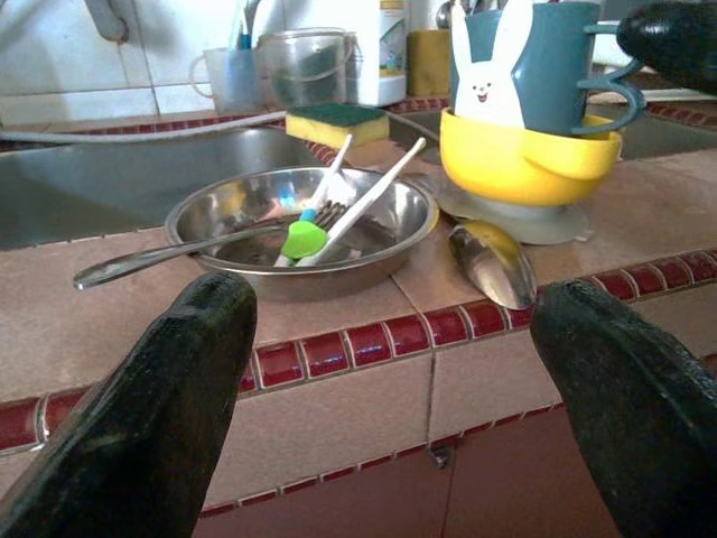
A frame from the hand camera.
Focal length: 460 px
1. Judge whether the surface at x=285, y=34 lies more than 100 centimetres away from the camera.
nope
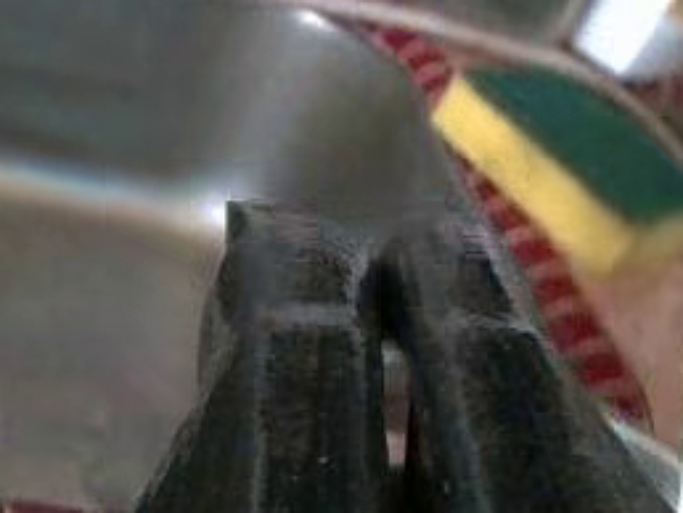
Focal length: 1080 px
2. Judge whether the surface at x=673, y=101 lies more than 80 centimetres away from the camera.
nope
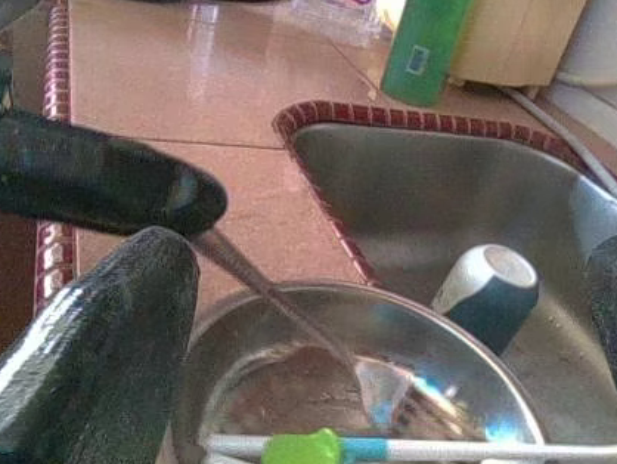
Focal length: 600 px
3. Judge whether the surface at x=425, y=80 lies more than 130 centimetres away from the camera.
nope
